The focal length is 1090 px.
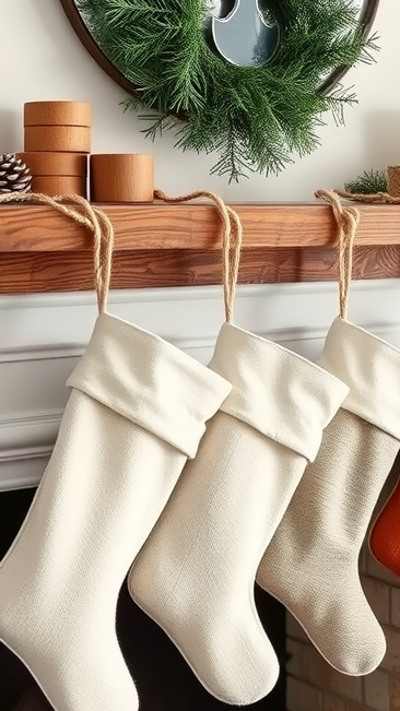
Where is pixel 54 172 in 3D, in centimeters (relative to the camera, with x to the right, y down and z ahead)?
(-17, -21, 124)

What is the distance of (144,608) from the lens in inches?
50.0

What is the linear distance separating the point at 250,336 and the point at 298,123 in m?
0.33

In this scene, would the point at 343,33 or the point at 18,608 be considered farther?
the point at 343,33

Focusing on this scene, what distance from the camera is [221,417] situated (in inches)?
49.8

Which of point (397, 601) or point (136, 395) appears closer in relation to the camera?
point (136, 395)

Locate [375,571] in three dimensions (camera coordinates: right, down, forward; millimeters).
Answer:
(272, 335, 1693)

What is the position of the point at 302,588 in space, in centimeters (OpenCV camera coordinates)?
(12, 28, 134)

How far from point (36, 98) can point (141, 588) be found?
1.99 feet

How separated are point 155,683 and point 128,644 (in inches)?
3.1

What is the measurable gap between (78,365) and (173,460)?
148 mm

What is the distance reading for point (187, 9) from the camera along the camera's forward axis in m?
1.33

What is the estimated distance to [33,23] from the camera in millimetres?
1343

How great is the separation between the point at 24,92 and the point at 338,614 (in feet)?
2.45

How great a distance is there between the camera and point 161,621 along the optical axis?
4.12 ft

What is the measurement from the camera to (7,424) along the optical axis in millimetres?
1278

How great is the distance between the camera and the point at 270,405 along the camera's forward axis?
4.11 feet

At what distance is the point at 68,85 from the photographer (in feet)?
4.50

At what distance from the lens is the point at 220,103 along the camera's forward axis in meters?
1.37

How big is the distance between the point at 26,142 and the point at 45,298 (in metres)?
0.18

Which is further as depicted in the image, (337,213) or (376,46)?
(376,46)
